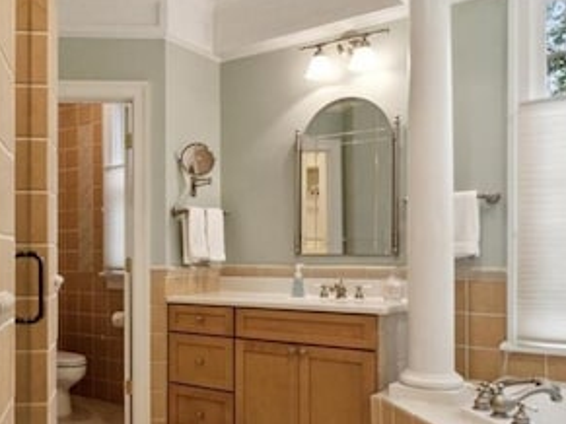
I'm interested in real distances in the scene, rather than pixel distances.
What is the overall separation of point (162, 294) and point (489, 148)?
5.94ft

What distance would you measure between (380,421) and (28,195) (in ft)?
5.76

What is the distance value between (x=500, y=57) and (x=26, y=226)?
7.78 feet

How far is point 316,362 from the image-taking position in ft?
8.94

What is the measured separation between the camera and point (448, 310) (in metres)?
2.55

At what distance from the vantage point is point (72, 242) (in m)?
4.24

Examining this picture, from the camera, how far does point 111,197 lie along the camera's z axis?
161 inches

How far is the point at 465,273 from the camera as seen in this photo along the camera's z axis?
296 cm

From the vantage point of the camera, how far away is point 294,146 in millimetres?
3538

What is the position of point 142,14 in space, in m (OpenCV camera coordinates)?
(-0.81, -1.12, 3.22)

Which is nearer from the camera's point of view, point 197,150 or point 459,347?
point 459,347

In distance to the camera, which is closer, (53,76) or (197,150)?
(53,76)

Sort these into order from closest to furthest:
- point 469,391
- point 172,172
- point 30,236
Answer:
point 30,236 < point 469,391 < point 172,172

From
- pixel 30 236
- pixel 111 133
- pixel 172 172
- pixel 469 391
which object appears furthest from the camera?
pixel 111 133

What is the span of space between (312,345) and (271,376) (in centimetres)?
28

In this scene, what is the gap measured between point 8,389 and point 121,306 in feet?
10.3

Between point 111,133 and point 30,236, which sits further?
point 111,133

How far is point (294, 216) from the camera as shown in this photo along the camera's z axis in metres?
3.49

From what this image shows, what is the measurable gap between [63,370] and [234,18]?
2.52 m

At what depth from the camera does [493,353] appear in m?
2.86

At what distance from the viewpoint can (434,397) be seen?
7.94 ft

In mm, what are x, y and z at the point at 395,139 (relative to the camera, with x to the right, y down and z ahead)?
(577, -383, 3324)

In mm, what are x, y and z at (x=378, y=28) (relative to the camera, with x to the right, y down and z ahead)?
(481, -997, 3392)
